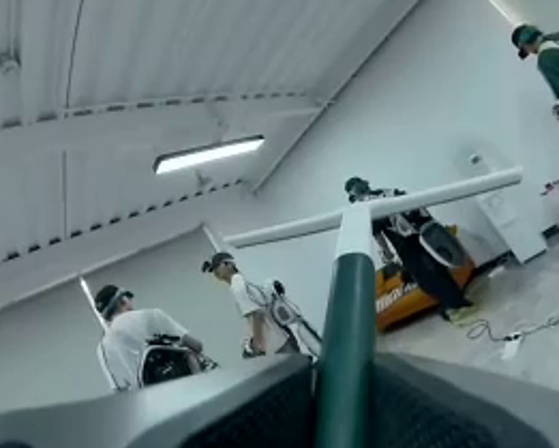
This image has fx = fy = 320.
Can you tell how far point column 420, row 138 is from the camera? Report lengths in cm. 297.7 centimeters.
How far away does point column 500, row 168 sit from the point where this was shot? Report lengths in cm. Depth: 248.6 centimeters.
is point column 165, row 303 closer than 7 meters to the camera Yes
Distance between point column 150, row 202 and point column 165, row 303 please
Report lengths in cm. Around 120.4 centimeters.
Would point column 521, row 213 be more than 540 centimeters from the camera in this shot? No
